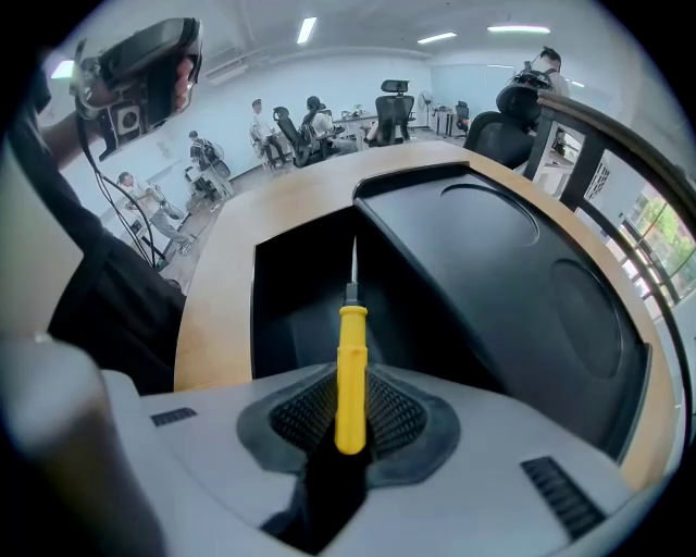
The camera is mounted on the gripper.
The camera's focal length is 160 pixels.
> How far into the scene is the screwdriver at (351, 364), counting from the camera, in millimeters? Answer in a sentence.
Looking through the camera, the screwdriver at (351, 364) is about 99 mm away.
> Work out how far the screwdriver at (351, 364) is from the spot at pixel (424, 212). In millimeters, please. Answer in a sentence.
The Euclidean distance from the screwdriver at (351, 364) to the spot at pixel (424, 212) measures 118 mm.
> Find how much deeper the spot at pixel (424, 212) is than the spot at pixel (295, 381) in this image. In millimeters, please. Answer in a sentence.
The range offset of the spot at pixel (424, 212) beyond the spot at pixel (295, 381) is 27 mm.
> Depth of the spot at pixel (358, 419) from the viewer, in millimeters? Answer in a sentence.
From where the picture was taken, the spot at pixel (358, 419) is about 93 mm away.
> Any idea how far the spot at pixel (230, 327) is from the spot at pixel (412, 185), in millimeters? Answer in a sentence.
distance from the spot at pixel (230, 327) to the spot at pixel (412, 185) is roughly 242 mm
> how much farther is the spot at pixel (230, 327) compared to the spot at pixel (412, 185)
In millimeters, please. Answer in a sentence.
Taking the spot at pixel (412, 185) as the reference, the spot at pixel (230, 327) is farther away by 31 mm.
> Is the spot at pixel (423, 208) located more distant from the camera compared to the spot at pixel (225, 355)? (Y/N)
N
> The spot at pixel (423, 208) from the spot at pixel (295, 381), distance, in millimeters? Answer in a sentence.
The 3D distance between the spot at pixel (423, 208) and the spot at pixel (295, 381) comes to 145 mm.
